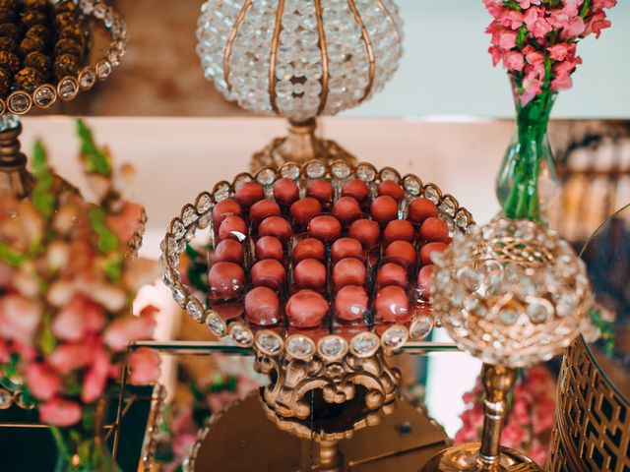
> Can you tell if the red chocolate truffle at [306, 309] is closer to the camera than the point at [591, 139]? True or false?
True.
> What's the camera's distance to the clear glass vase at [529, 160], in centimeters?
Maybe 103.1 centimeters.
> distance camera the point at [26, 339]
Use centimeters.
That's 64.1 centimeters.
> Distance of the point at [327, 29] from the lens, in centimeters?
104.2 centimeters, roughly.
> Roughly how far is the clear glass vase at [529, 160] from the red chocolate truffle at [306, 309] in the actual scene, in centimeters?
~33.7 centimeters
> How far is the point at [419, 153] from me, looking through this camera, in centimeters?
Roughly 112.0 centimeters.
